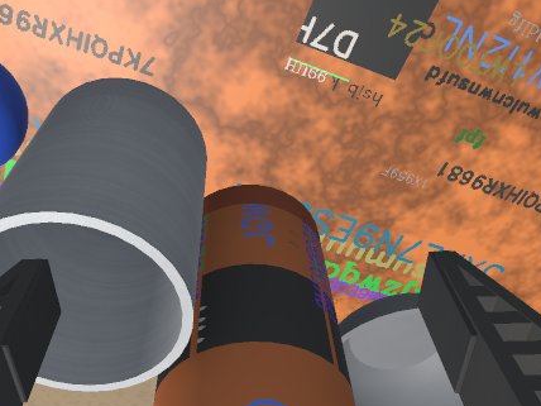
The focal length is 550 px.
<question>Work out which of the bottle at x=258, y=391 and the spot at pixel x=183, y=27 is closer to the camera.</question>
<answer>bottle at x=258, y=391</answer>
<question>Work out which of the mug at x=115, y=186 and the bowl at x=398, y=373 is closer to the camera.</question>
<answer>mug</answer>
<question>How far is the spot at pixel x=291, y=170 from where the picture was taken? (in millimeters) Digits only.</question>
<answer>228</answer>
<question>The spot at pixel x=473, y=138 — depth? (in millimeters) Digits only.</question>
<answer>225</answer>
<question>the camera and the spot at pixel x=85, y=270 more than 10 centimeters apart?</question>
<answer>Yep</answer>
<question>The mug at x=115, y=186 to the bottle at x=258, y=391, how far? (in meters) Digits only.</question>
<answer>0.065</answer>
